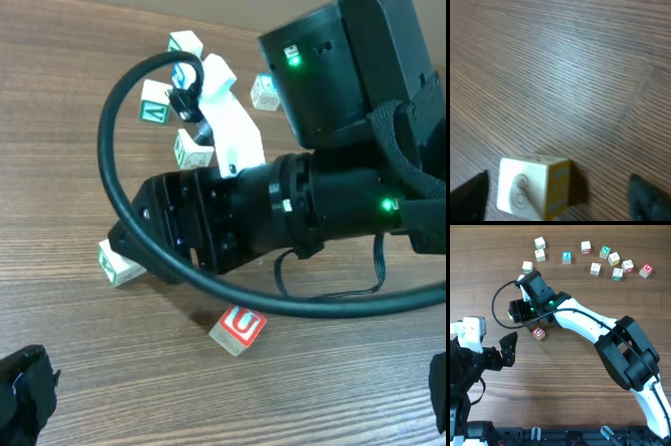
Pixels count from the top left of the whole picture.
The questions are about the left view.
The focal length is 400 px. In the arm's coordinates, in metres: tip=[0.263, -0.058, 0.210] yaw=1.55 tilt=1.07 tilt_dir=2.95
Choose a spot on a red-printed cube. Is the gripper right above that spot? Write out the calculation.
Red-printed cube: at (239, 329)
Going straight down, the gripper lands at: (145, 444)
Offset right in the image ≈ 0.056 m
Offset up in the image ≈ 0.079 m
Image right, in the arm's axes = (cos(yaw), sin(yaw)) = (cos(1.55), sin(1.55)) = (0.021, 1.000)
Image up, in the arm's axes = (-sin(yaw), cos(yaw)) = (-1.000, 0.021)
Move = offset right × image right + offset up × image up = 0.056 × (0.021, 1.000) + 0.079 × (-1.000, 0.021) = (-0.078, 0.058) m
Goal = tip + move = (0.263, -0.058) + (-0.078, 0.058) = (0.185, 0.000) m
Length of the move = √((-0.078)² + 0.058²) = 0.097 m
Lined up (within 0.02 m)? 0.097 ≥ 0.02, so no
